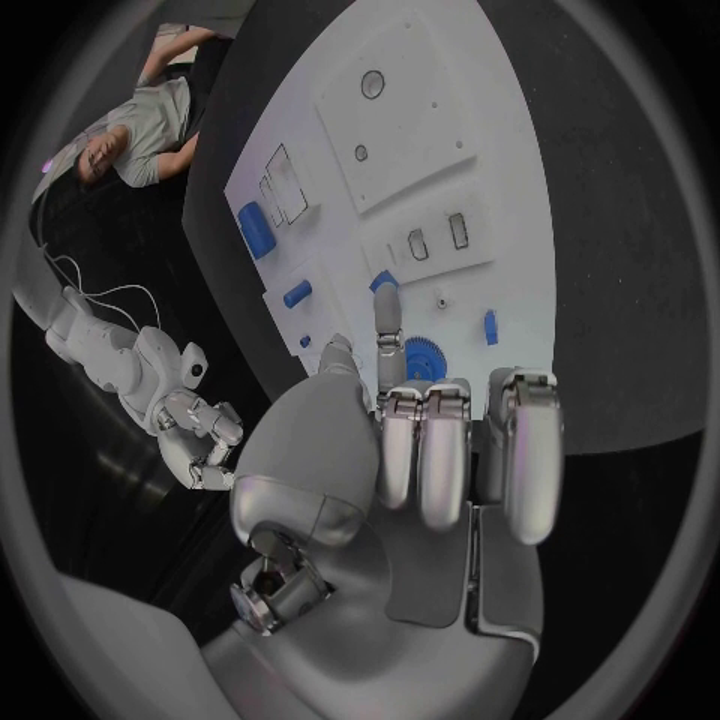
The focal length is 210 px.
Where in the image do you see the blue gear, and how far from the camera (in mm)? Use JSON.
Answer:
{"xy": [426, 359], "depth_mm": 215}

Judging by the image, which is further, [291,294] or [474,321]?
[291,294]

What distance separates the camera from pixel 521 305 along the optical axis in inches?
5.86

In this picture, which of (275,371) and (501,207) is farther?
(275,371)

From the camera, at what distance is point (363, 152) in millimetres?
144

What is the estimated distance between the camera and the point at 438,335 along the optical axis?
209mm

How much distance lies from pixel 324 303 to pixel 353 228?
0.085 meters

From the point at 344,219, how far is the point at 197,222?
0.423 m

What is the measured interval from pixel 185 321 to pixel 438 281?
40.95 inches

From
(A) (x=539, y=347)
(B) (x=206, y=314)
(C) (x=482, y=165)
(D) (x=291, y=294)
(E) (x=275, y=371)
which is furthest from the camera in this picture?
(B) (x=206, y=314)

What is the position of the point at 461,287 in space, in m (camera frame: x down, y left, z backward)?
(-0.054, -0.090, -0.173)

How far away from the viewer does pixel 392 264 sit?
0.623 feet

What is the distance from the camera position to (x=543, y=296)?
0.133 m

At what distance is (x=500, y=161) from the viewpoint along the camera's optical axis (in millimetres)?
106

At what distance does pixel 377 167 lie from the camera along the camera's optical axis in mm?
146

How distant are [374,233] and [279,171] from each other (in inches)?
5.07

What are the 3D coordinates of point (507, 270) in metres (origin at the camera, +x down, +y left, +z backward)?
(-0.061, -0.123, -0.143)

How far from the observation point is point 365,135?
136 mm
